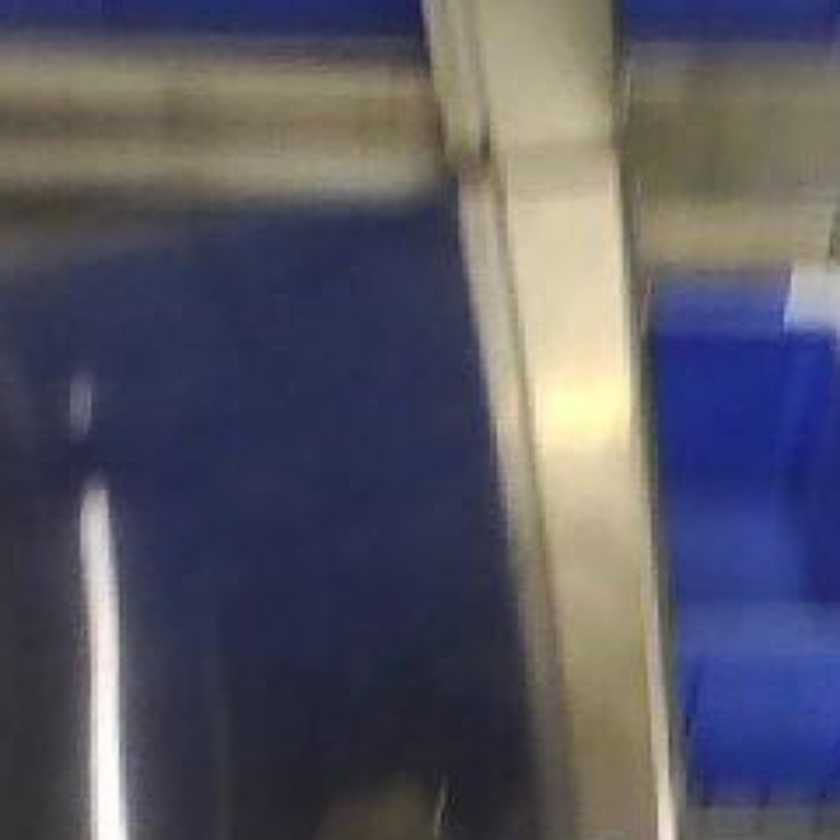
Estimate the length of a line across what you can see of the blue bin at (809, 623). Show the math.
True span ≈ 34.0 cm
Endpoints: (784, 330), (824, 798)
Apparent span = √((824 - 784)² + (798 - 330)²) = 470 px
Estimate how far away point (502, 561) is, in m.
0.457
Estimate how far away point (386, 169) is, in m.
0.644
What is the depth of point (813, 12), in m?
0.674
